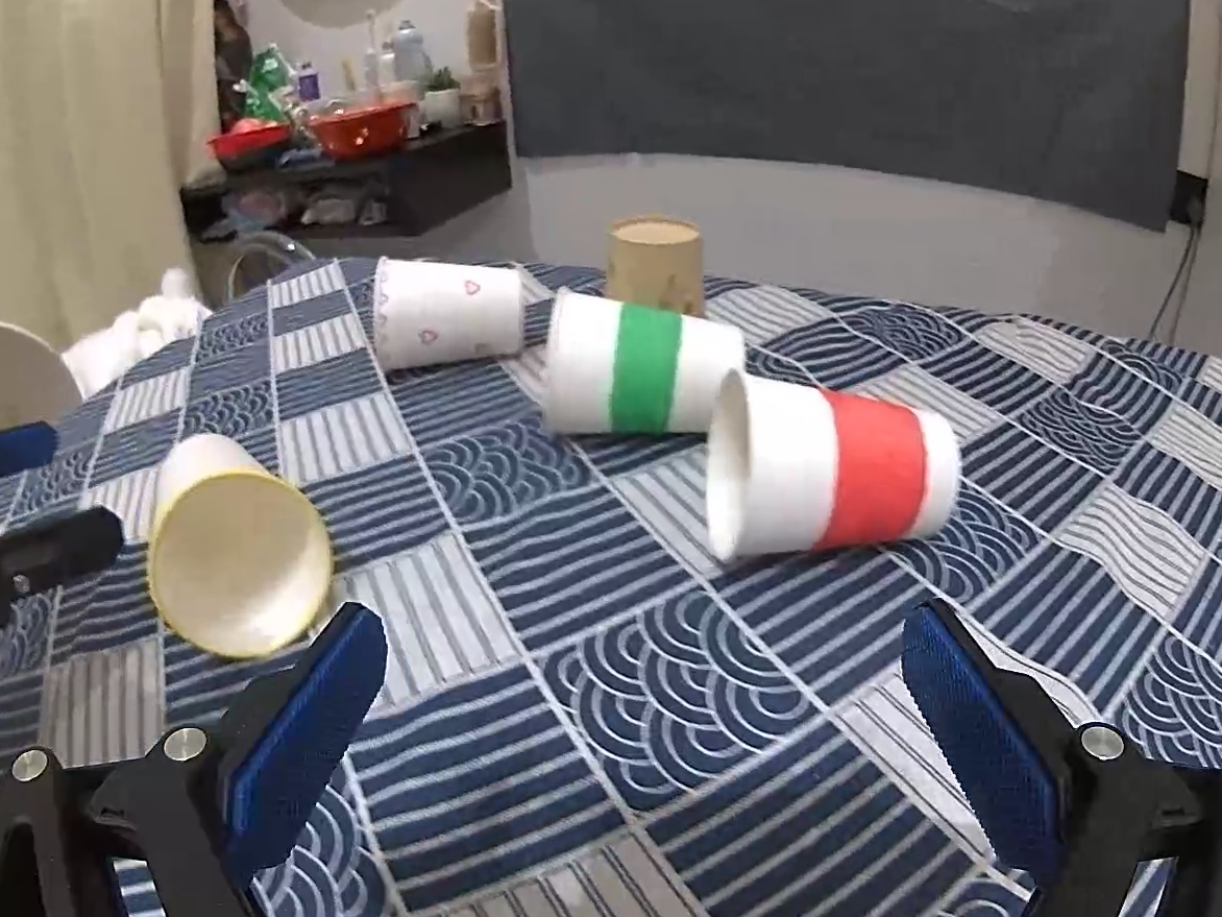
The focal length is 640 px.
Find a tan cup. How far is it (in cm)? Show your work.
Pixel: (651, 249)
Edges: (609, 260), (702, 268)
Span in pixels = √((702 − 609)² + (268 − 260)²) = 93 px
Physical span ≈ 4.9 cm
Depth = focal length × physical span / span in pixels = 640 × 4.9 / 93 = 33.7 cm
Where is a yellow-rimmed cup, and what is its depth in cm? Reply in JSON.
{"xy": [240, 564], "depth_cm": 20.4}
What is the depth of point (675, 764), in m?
0.18
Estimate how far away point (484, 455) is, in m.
0.32
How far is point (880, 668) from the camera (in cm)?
20.3
